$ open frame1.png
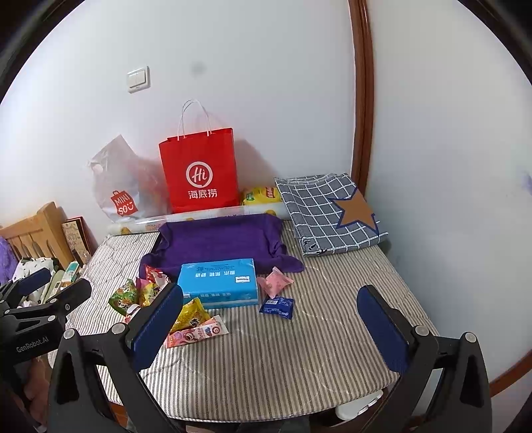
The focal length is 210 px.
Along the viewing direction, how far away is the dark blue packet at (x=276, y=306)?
Depth: 36.5 centimeters.
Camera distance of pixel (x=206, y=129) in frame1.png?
Estimated at 61.7 centimeters.
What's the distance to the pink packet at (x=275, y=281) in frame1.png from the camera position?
The camera is 40.2 centimeters from the pink packet at (x=275, y=281) in frame1.png.
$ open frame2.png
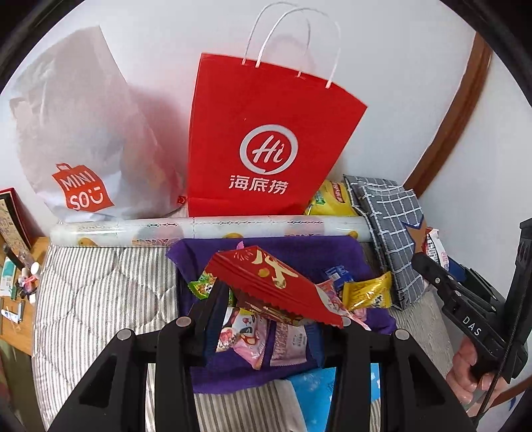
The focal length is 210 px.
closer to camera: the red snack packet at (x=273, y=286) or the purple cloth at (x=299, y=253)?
It's the red snack packet.
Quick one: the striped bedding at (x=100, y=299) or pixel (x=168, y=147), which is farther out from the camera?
Pixel (x=168, y=147).
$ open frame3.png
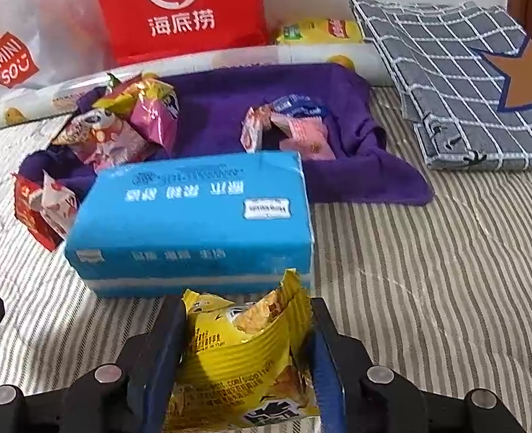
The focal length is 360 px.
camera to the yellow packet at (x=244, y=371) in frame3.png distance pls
It's about 9.2 centimeters away.
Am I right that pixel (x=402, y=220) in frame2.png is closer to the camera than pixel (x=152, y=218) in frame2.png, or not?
no
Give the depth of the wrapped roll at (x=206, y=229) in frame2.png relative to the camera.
The wrapped roll at (x=206, y=229) in frame2.png sits about 29.7 centimeters away.
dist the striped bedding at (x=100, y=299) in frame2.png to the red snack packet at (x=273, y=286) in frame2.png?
Close to 29.6 centimeters.
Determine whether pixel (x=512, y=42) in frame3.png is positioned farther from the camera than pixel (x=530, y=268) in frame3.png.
yes
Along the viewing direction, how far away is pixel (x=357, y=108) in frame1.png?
Its depth is about 61.9 centimeters.
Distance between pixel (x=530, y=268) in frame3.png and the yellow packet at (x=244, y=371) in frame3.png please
Looks like 25.7 centimeters.
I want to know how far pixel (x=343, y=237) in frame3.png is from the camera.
26.4 centimeters, roughly.
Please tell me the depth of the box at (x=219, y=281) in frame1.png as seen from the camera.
It's roughly 36.0 centimeters from the lens.
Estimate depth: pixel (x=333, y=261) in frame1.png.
It's about 48.8 centimeters away.
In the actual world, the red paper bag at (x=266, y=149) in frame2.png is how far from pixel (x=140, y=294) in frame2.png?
The distance is about 27.8 centimeters.
